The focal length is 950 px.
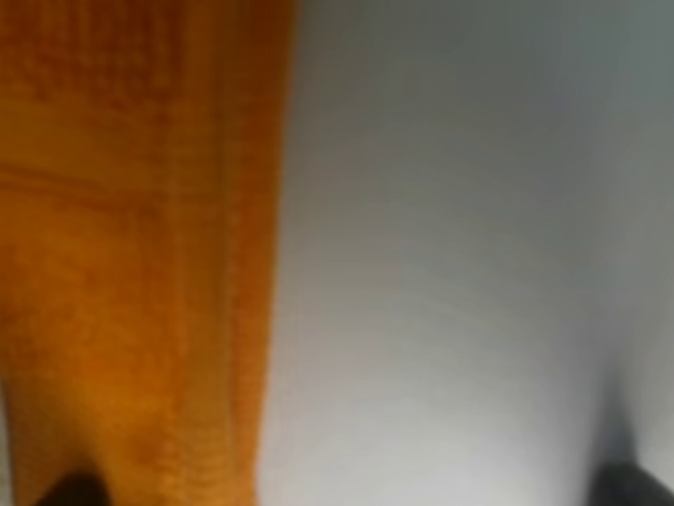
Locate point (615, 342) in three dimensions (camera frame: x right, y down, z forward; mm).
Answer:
(33, 11, 116)

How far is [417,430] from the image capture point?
0.401ft

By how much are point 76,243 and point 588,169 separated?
5.8 centimetres

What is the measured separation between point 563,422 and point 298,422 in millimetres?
33

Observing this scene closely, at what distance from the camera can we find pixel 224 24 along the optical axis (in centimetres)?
10.0

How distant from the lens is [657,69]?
0.339ft

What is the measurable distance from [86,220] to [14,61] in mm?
18

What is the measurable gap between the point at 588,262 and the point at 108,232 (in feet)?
0.18

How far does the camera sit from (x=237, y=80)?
0.10 meters

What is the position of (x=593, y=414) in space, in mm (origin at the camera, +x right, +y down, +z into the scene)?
(32, 20, 119)

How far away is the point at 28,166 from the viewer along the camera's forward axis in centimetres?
10.4

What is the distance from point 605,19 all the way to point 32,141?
0.205ft

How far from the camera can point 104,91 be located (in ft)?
0.33

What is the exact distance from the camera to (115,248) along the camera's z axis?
0.351 ft

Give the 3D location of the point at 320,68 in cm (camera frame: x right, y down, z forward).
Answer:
(-0.2, -2.1, 10.6)

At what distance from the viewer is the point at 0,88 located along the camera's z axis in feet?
0.33

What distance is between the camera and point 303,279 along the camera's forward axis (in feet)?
0.38
